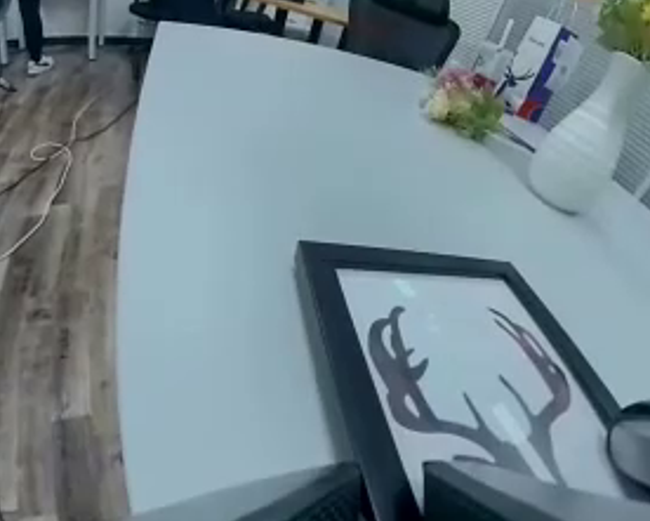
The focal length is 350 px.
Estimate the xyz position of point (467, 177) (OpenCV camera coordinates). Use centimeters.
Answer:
(15.9, -9.6, 37.6)

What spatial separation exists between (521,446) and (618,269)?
1.070 ft

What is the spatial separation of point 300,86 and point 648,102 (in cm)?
123.8

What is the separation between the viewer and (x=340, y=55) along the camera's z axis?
2.459 feet

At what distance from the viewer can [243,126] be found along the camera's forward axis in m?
0.32

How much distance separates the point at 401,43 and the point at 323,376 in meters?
1.61

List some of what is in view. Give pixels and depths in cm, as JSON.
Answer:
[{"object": "small posy", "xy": [469, 104], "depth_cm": 50.7}]

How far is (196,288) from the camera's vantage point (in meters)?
0.17

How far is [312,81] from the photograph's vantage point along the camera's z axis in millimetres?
506

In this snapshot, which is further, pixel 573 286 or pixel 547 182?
pixel 547 182

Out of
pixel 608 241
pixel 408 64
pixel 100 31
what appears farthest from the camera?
pixel 100 31

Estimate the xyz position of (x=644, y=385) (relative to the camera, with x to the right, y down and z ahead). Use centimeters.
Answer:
(23.1, 9.1, 18.6)

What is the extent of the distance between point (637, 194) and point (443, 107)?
1.00m

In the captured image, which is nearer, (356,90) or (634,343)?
(634,343)

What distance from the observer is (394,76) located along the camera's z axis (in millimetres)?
727

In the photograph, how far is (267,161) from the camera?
283 millimetres

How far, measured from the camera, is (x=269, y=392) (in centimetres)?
13.7

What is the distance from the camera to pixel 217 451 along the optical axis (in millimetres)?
114
